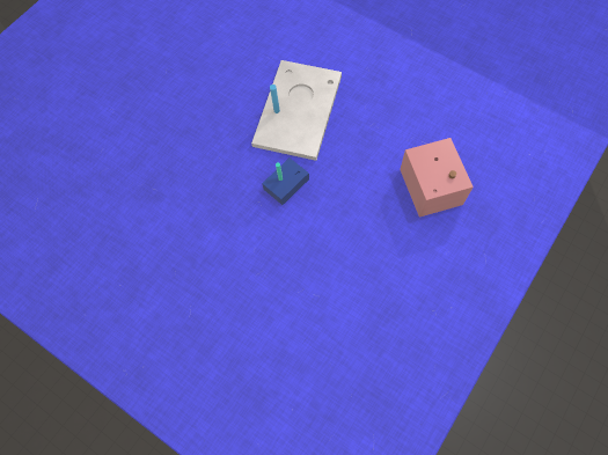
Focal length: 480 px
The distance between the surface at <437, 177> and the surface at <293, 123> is 274mm.
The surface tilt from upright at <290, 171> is 89 deg.
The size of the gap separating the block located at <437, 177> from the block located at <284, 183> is 156mm.
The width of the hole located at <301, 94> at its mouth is 45mm.
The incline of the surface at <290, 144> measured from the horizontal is 1 deg.
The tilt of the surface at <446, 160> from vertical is 90 deg.
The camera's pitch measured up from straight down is 24 deg.
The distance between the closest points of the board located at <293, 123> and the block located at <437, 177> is 144mm.
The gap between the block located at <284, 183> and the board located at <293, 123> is 18mm.
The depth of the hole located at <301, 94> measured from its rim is 6mm.
